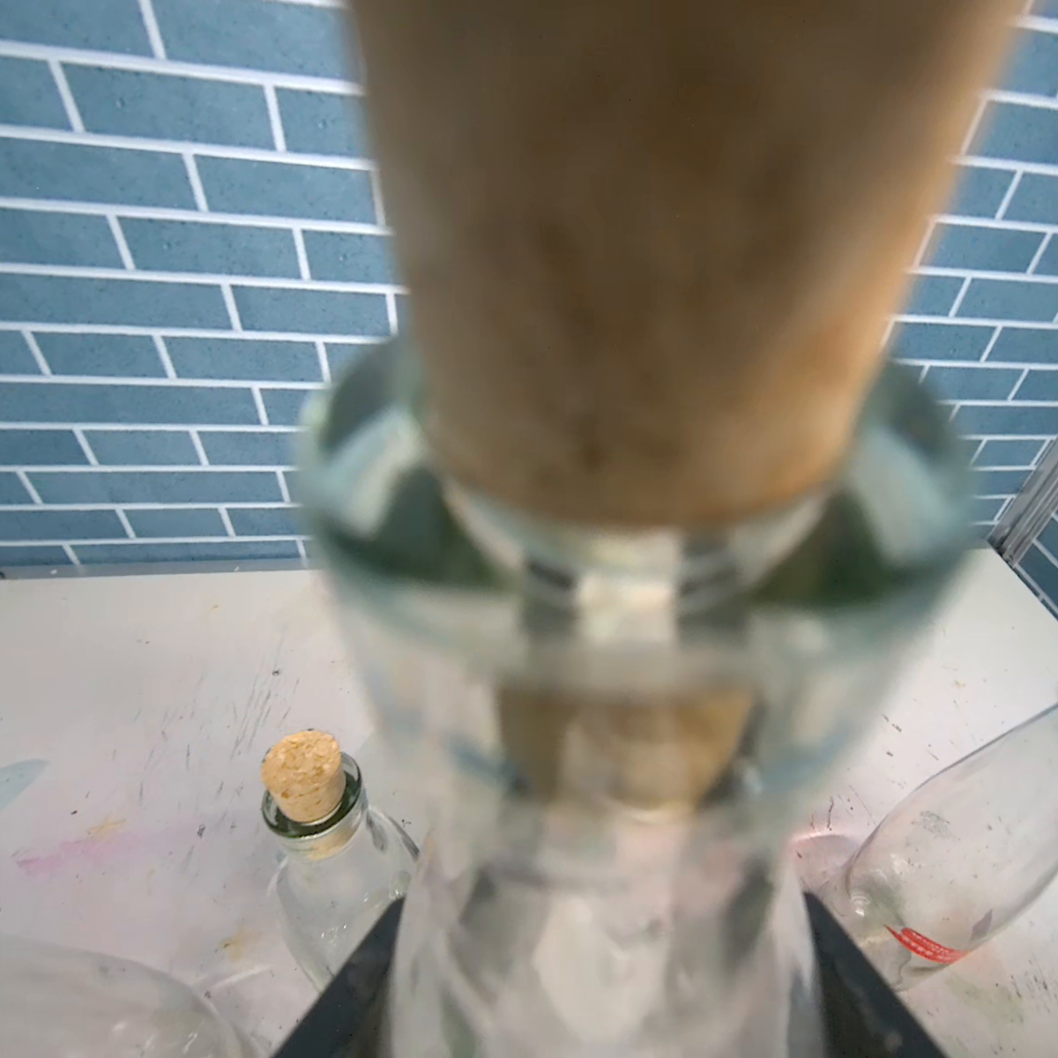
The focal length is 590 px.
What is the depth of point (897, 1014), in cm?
6.7
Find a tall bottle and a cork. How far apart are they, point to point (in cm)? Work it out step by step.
Tall bottle: at (960, 857), depth: about 30.1 cm
Cork: at (301, 773), depth: about 18.5 cm
Difference across the image: about 28.7 cm
Depth difference = 30.1 - 18.5 = 11.6 cm
Total distance = sqrt(difference across the image^2 + depth difference^2) = sqrt(28.7^2 + 11.6^2) = 31.0 cm
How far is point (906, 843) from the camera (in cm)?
32.9
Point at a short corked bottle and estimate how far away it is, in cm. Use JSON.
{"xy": [349, 853], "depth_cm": 20.9}
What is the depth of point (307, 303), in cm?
47.1
